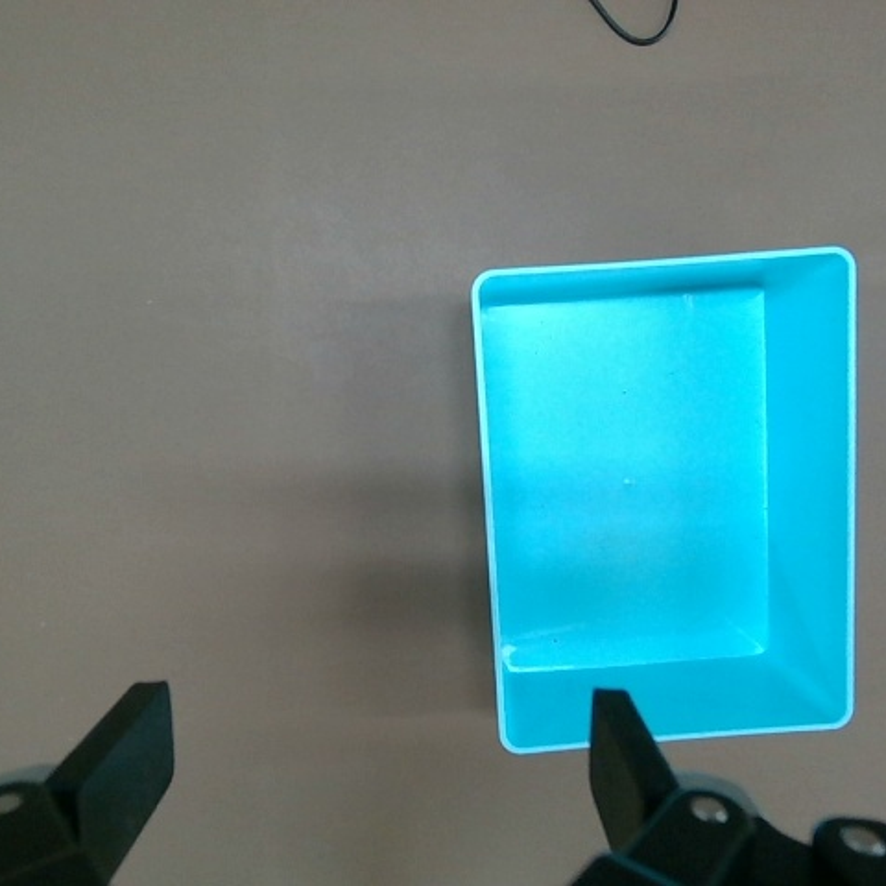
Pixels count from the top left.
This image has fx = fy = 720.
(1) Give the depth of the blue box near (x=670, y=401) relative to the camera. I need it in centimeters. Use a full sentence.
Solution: Looking through the camera, the blue box is about 54.8 centimetres away.
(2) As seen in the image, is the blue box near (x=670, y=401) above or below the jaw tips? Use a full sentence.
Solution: In the image, the blue box near (x=670, y=401) is above the jaw tips.
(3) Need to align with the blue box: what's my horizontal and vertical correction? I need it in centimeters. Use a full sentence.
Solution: To point right at the blue box, I need to shift 19.6 centimetres right and 4.9 centimetres up.
